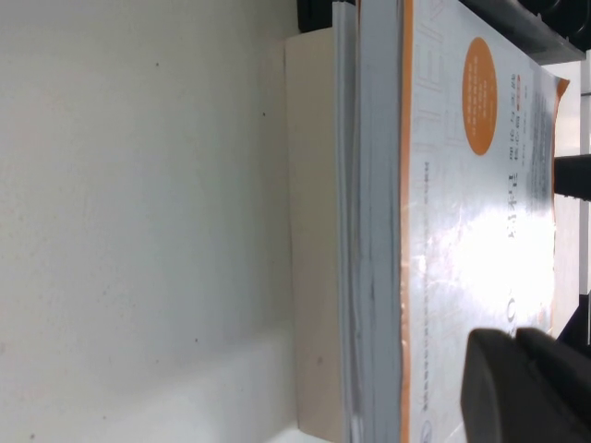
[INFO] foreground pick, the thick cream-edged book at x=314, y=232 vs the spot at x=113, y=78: The spot at x=113, y=78.
